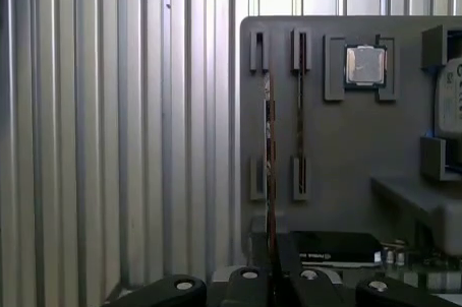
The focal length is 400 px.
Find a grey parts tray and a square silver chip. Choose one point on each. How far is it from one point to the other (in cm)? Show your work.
Grey parts tray: at (364, 132), depth ≈ 35.6 cm
Square silver chip: at (364, 60), depth ≈ 34.2 cm
Gap across the image ≈ 6.2 cm
Depth gap = 35.6 − 34.2 = 1.4 cm
Total distance = √(gap across the image² + depth gap²) = √(6.2² + 1.4²) = 6.4 cm
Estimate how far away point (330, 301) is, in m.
0.099
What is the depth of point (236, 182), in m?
0.365
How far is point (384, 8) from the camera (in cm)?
35.7
